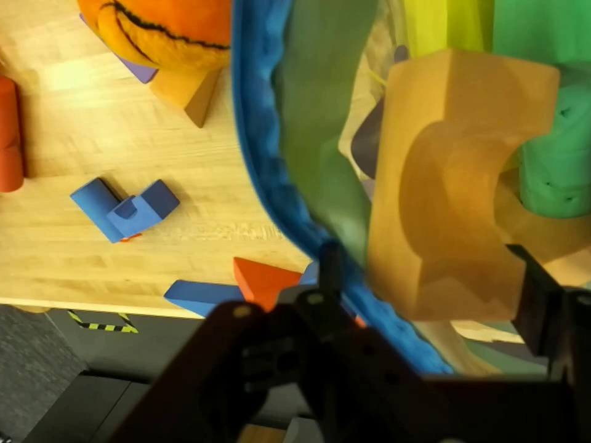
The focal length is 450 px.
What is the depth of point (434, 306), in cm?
14.2
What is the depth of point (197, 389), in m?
0.087
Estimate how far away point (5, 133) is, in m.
0.520
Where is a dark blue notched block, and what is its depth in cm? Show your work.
Location: (144, 210)
Opposite edges: (115, 226), (172, 193)
Apparent size = sqrt((172 - 115)^2 + (226 - 193)^2) = 66 px
Actual size: about 8.1 cm
Depth = focal length * actual size / apparent size = 450 * 8.1 / 66 = 55.2 cm
